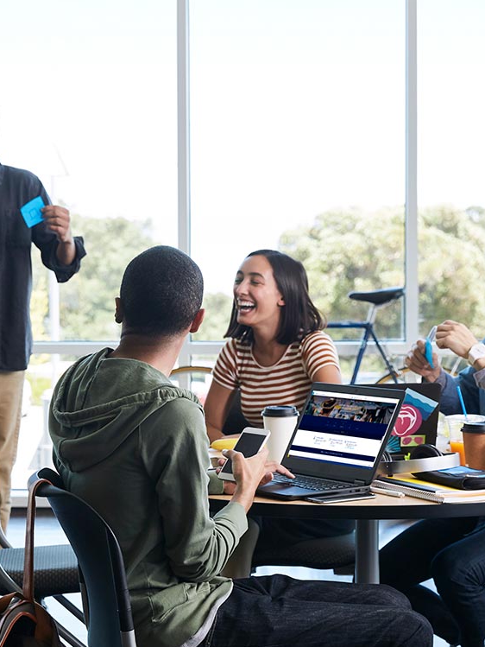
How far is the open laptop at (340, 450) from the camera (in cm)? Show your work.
Edge pixels: (257, 494), (404, 392)
True size ≈ 40.8 cm
Apparent size = √((404 - 257)² + (494 - 392)²) = 179 px
Focal length ≈ 1230 px
Depth = focal length × true size / apparent size = 1230 × 40.8 / 179 = 280.4 cm
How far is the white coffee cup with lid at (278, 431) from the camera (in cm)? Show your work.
Edge pixels: (277, 405), (279, 464)
True size ≈ 14.1 cm
Apparent size = √((279 - 277)² + (464 - 405)²) = 59 px
Depth = focal length × true size / apparent size = 1230 × 14.1 / 59 = 293.9 cm
